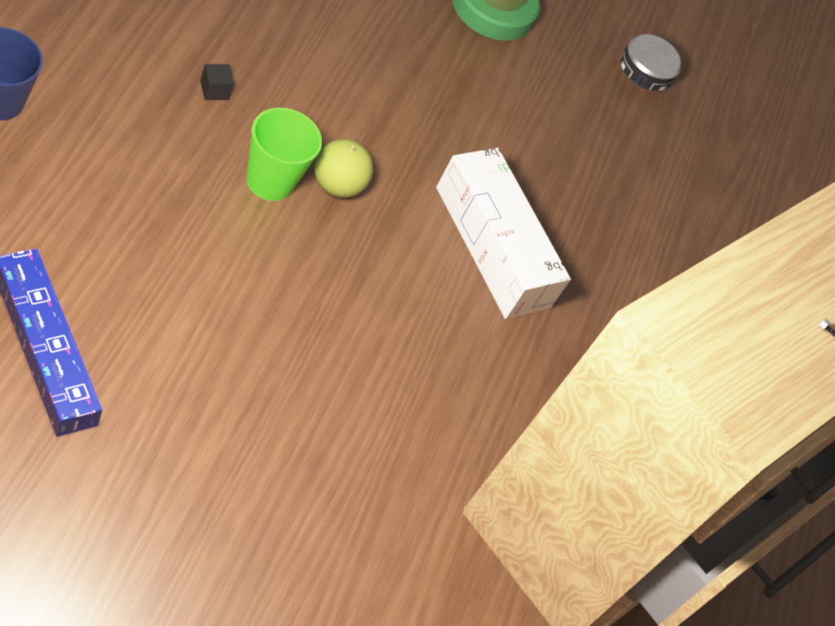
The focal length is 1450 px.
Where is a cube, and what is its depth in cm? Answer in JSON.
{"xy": [217, 81], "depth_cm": 181.5}
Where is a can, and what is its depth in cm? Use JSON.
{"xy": [651, 62], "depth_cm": 209.0}
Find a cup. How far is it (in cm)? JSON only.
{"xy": [284, 144], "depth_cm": 178.7}
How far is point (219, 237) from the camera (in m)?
1.727
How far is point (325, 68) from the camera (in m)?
1.930
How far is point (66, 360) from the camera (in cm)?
153.2
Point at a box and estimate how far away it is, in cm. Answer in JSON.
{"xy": [48, 343], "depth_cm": 153.6}
